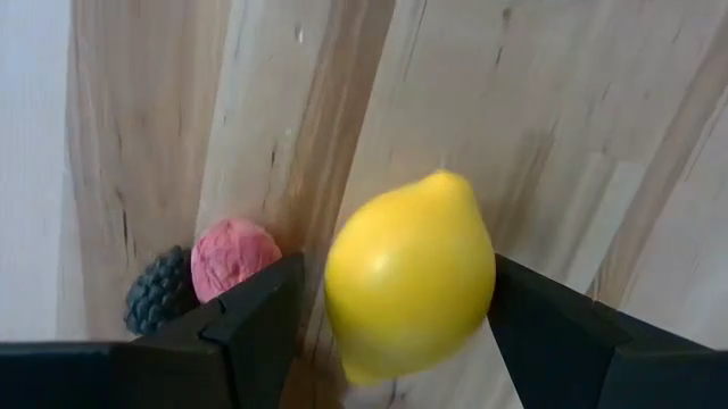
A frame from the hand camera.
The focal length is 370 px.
Which half of the frame is the worse place to drop a tool that must not touch the blackberry, left or right?
left
If the blackberry rolls and bumps the yellow toy lemon, does the yellow toy lemon get pushed right or left as the camera sees it?
right
